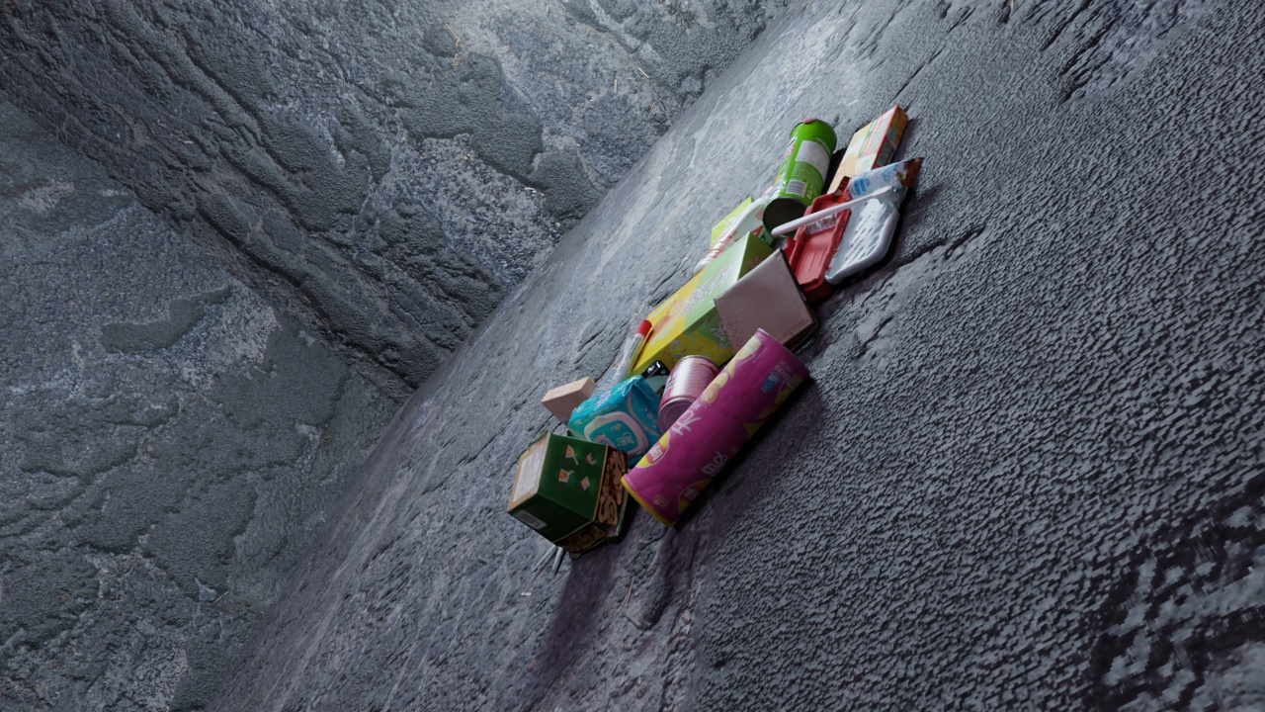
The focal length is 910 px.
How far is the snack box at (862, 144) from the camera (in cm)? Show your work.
Edges: (898, 106), (827, 193)
Actual size across the line of sight ≈ 14.7 cm
Apparent size = √((898 − 827)² + (193 − 106)²) = 112 px
Distance from the camera = focal length × actual size ÷ apparent size = 910 × 14.7 ÷ 112 = 119.4 cm
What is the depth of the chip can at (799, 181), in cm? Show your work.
Edges: (808, 119), (768, 232)
Actual size across the line of sight ≈ 17.0 cm
Apparent size = √((808 − 768)² + (232 − 119)²) = 120 px
Distance from the camera = focal length × actual size ÷ apparent size = 910 × 17.0 ÷ 120 = 128.9 cm
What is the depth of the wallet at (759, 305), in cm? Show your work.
Edges: (752, 268), (793, 349)
Actual size across the line of sight ≈ 10.0 cm
Apparent size = √((793 − 752)² + (349 − 268)²) = 91 px
Distance from the camera = focal length × actual size ÷ apparent size = 910 × 10.0 ÷ 91 = 100.0 cm
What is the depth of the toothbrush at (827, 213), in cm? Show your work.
Edges: (771, 234), (893, 185)
Actual size across the line of sight ≈ 15.4 cm
Apparent size = √((893 − 771)² + (234 − 185)²) = 131 px
Distance from the camera = focal length × actual size ÷ apparent size = 910 × 15.4 ÷ 131 = 107.0 cm
